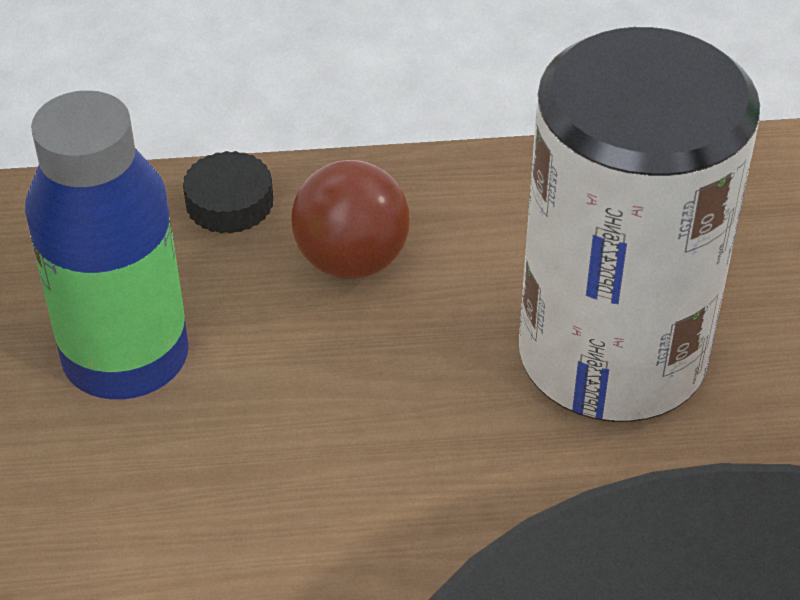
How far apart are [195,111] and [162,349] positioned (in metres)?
1.178

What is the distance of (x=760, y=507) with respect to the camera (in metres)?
0.492

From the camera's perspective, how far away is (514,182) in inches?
25.15

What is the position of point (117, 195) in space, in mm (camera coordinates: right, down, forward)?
(-87, -32, 508)

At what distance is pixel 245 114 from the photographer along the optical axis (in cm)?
170.6

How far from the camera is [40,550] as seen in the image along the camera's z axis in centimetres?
52.5

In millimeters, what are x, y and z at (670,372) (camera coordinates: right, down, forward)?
(89, 24, 539)

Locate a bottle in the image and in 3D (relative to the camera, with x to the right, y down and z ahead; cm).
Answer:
(104,249), at (-9.2, -1.6, 51.3)

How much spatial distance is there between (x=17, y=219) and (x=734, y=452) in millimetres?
280

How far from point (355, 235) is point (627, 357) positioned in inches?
4.23

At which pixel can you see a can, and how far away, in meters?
(632, 219), 0.484 meters

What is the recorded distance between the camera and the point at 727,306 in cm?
59.5

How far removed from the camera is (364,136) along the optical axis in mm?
1682

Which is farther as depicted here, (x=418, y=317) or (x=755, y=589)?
(x=418, y=317)

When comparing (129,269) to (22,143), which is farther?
(22,143)

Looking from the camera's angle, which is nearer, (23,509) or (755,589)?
(755,589)

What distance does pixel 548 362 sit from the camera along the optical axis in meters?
0.549

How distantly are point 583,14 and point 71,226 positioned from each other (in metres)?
1.374

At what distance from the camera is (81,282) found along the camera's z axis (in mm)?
523
